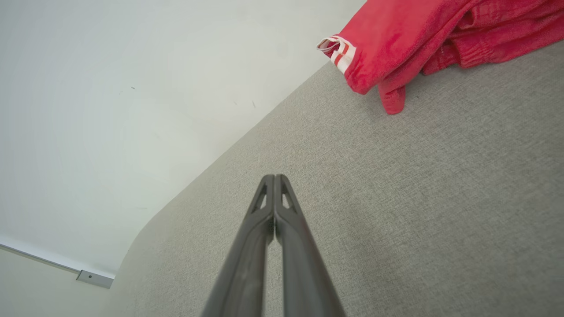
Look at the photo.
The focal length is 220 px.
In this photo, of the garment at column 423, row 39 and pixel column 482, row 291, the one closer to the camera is pixel column 482, row 291.
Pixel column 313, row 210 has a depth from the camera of 7.8 inches.
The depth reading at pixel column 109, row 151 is 24.2 inches.
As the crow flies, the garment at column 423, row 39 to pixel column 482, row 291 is 6.4 inches.
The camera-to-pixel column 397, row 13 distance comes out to 6.8 inches.
